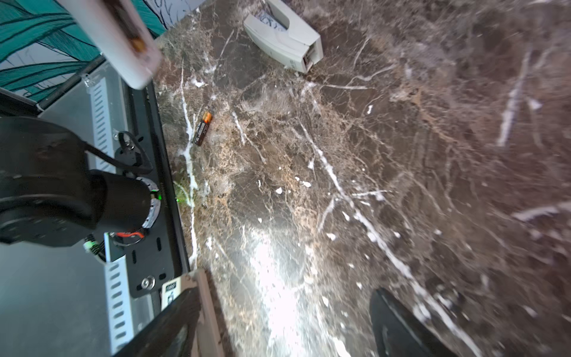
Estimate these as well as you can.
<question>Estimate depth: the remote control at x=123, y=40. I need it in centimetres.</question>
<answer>Roughly 17.6 centimetres.</answer>
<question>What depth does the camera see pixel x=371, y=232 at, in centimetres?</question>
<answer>Close to 18.4 centimetres.</answer>
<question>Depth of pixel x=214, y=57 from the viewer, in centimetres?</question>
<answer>Looks like 28.6 centimetres.</answer>
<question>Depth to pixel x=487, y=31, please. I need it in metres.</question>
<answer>Roughly 0.186 metres.</answer>
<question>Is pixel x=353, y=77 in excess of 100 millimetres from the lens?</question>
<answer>Yep</answer>
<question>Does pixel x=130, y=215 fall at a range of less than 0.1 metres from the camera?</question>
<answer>Nope</answer>
